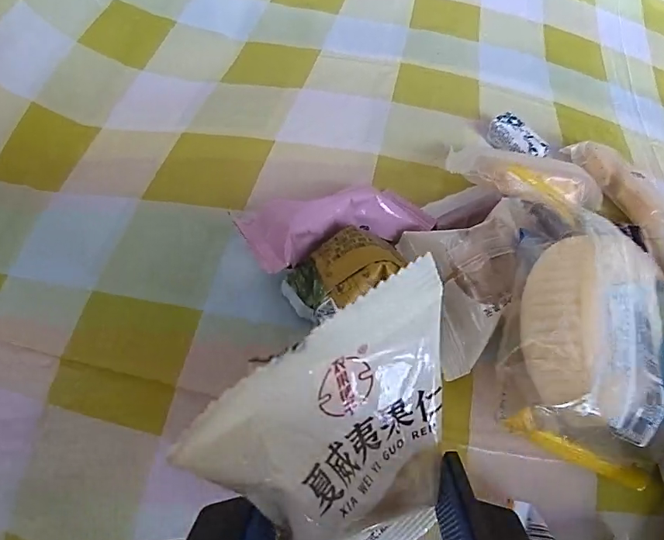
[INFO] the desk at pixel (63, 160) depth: 0.246 m
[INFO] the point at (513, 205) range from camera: 0.200 m
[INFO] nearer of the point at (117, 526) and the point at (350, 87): The point at (117, 526)
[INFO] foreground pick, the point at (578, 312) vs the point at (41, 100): The point at (578, 312)
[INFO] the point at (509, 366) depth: 0.144 m
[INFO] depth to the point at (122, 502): 0.146 m
